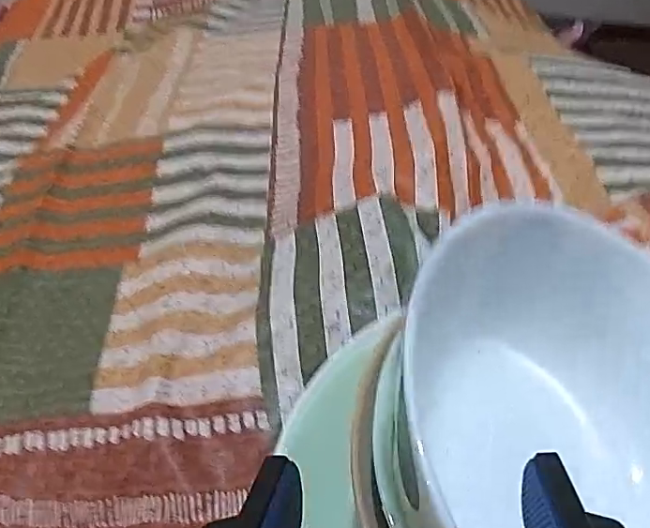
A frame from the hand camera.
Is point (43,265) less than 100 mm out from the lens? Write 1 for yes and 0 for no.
0
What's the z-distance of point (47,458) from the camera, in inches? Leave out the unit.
9.1
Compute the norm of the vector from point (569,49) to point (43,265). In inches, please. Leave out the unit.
23.5
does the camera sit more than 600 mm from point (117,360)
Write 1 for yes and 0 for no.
0
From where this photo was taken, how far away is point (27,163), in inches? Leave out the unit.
15.2
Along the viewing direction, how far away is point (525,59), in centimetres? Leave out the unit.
46.5
